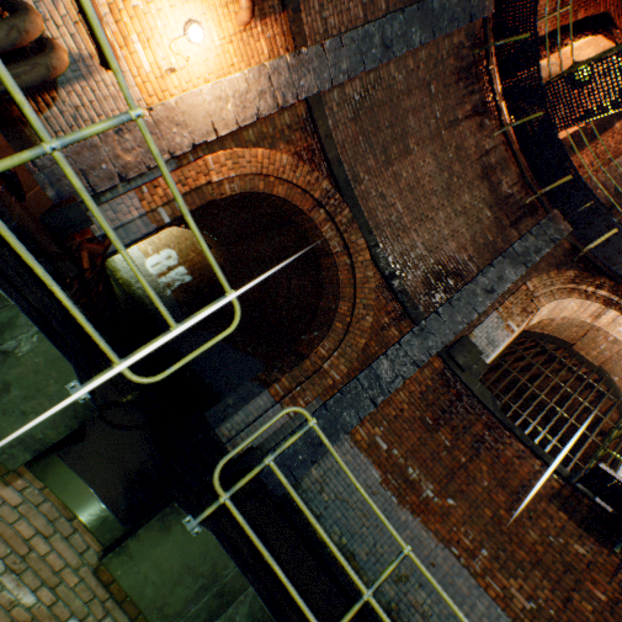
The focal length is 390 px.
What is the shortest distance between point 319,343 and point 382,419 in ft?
6.17

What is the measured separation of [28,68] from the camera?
3.75 meters

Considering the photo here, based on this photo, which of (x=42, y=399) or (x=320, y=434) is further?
(x=320, y=434)

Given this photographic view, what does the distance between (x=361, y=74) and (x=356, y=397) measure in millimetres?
6000

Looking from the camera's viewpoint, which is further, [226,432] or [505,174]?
[505,174]

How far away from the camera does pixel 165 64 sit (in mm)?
5430

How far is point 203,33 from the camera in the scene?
5510 mm

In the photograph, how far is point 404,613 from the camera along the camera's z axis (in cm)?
617

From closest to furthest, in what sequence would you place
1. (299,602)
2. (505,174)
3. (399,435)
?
1. (299,602)
2. (399,435)
3. (505,174)

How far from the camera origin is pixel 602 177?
9923 millimetres

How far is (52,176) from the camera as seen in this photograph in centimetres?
510

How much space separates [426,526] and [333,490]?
1719mm

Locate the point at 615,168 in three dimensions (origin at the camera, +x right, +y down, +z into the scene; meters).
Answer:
(8.15, -3.82, 9.95)

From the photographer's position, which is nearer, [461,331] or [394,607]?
[394,607]

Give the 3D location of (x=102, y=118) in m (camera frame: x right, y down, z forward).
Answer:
(-2.71, -2.53, 5.30)

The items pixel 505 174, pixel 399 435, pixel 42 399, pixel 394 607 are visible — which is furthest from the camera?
pixel 505 174

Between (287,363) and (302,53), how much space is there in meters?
5.34

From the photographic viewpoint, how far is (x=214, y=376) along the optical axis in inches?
448

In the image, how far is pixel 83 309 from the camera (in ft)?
19.3

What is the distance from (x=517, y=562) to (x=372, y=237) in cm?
622

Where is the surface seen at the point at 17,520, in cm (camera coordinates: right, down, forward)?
(-222, 159, 320)

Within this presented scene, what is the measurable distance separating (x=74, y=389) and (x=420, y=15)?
8373 millimetres

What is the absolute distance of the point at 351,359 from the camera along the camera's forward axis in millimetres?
7485
